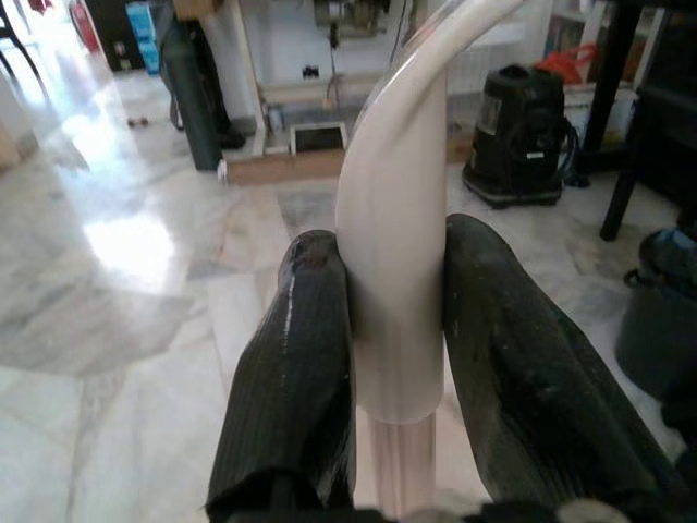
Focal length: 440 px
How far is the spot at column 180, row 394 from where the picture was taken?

Looks like 92.5 centimeters.

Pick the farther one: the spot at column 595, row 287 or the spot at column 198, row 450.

Probably the spot at column 595, row 287.

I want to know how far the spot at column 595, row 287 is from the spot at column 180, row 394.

Somewhere around 102.2 centimeters.

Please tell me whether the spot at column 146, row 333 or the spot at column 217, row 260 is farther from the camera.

the spot at column 217, row 260

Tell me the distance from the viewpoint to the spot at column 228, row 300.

115.2 centimeters, roughly.

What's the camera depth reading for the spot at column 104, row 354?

Depth: 102.6 centimeters.

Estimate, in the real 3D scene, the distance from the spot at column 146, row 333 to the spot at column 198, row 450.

Just about 36.9 centimeters.

